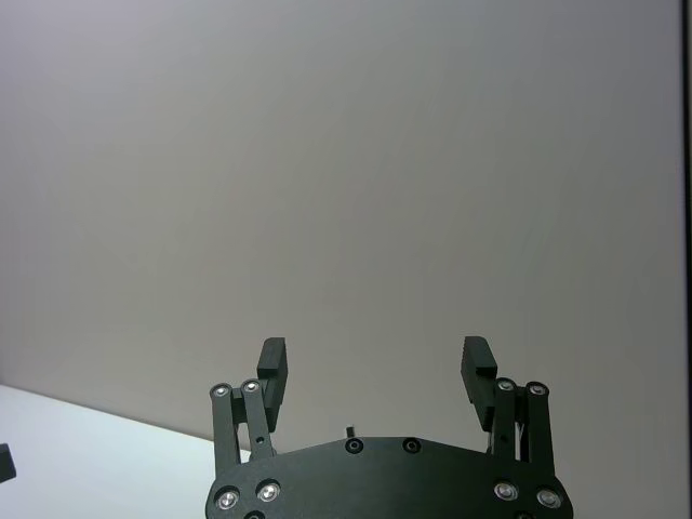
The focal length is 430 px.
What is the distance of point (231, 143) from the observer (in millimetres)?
407

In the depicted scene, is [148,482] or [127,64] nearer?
[148,482]

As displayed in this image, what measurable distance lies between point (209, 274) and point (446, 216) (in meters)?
0.260

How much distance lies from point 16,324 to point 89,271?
24.1 cm

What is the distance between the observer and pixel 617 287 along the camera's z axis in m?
0.273

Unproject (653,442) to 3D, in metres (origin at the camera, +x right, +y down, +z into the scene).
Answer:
(0.201, 0.120, 0.276)

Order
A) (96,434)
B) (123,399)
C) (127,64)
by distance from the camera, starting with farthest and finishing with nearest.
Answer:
(123,399) → (96,434) → (127,64)

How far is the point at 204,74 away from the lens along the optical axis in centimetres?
41.0

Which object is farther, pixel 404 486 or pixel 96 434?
pixel 96 434

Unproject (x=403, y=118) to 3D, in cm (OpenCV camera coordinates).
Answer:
(4.2, -10.8, 32.3)

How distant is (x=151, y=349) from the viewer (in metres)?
0.516

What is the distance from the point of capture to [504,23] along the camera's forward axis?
28.1 centimetres

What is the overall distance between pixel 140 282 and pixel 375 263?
313 mm

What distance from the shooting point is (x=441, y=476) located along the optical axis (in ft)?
0.341

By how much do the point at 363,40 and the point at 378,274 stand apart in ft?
0.606

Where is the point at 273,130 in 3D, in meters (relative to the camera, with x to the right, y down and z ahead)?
(-0.068, -0.117, 0.382)

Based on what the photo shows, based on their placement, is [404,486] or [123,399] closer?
[404,486]

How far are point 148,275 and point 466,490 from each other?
1.563ft

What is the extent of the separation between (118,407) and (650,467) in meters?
0.589

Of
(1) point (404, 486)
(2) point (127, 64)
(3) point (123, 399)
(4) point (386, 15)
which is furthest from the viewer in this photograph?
(3) point (123, 399)

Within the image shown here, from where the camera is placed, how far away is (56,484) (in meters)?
0.418

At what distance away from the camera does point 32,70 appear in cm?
54.5

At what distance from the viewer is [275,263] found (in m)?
0.405
